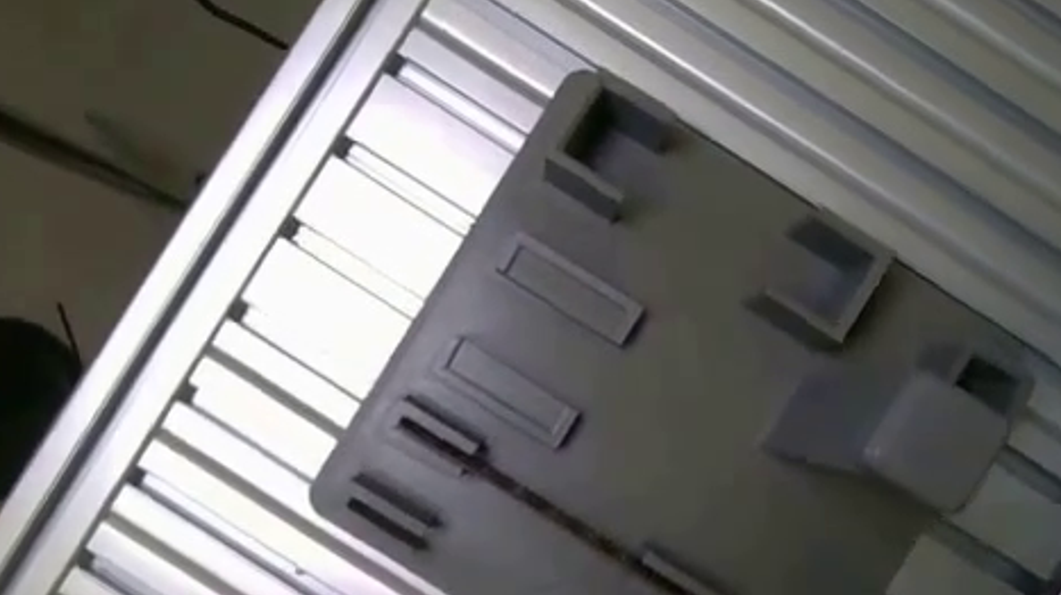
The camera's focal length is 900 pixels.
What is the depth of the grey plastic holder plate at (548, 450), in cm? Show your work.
True size: about 21.5 cm
Edge pixels: (442, 280), (898, 562)
Size in pixels = sqrt((898 - 442)^2 + (562 - 280)^2) = 536 px
Depth = focal length * true size / size in pixels = 900 * 21.5 / 536 = 36.1 cm
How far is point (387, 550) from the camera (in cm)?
35.5
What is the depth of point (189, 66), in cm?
117.0
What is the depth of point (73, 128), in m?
1.17
